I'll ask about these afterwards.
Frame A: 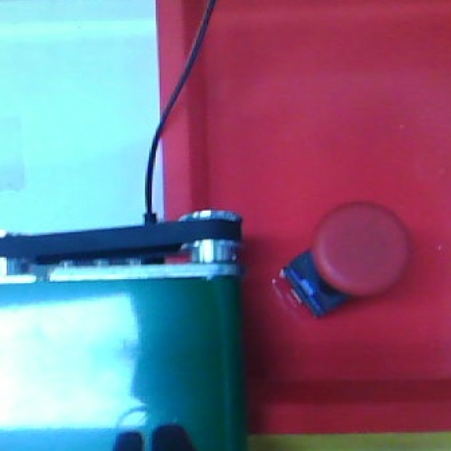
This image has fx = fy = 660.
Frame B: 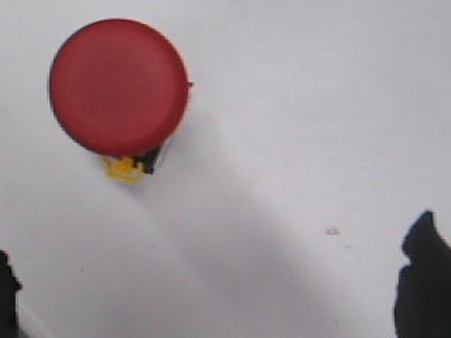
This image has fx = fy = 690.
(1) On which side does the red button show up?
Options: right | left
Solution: left
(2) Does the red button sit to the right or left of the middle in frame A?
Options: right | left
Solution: right
